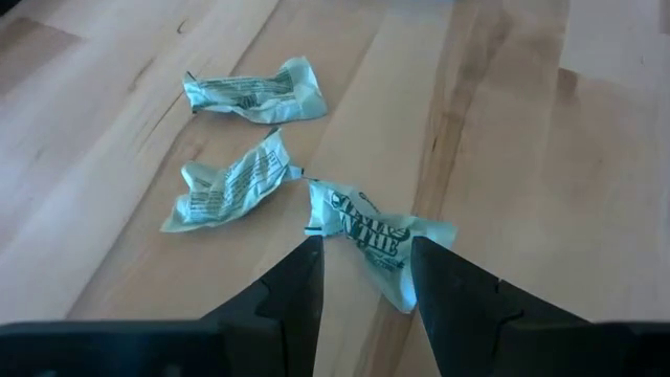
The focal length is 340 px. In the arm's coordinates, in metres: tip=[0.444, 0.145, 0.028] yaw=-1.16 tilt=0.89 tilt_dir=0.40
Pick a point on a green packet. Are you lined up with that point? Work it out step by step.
Green packet: pixel (280, 98)
Where the gripper would land if lowered vertically: (369, 252)
Gap right in the image ≈ -0.034 m
Gap up in the image ≈ 0.068 m
Image right, in the arm's axes = (cos(yaw), sin(yaw)) = (cos(-1.16), sin(-1.16)) = (0.399, -0.917)
Image up, in the arm's axes = (-sin(yaw), cos(yaw)) = (0.917, 0.399)
Move = gap right · image right + gap up · image up = -0.034 · (0.399, -0.917) + 0.068 · (0.917, 0.399) = (0.049, 0.058) m
New position = tip + move = (0.444, 0.145) + (0.049, 0.058) = (0.493, 0.203) m
Length of the move = √(0.049² + 0.058²) = 0.076 m
Lined up (within 0.02 m)? 0.076 ≥ 0.02, so no
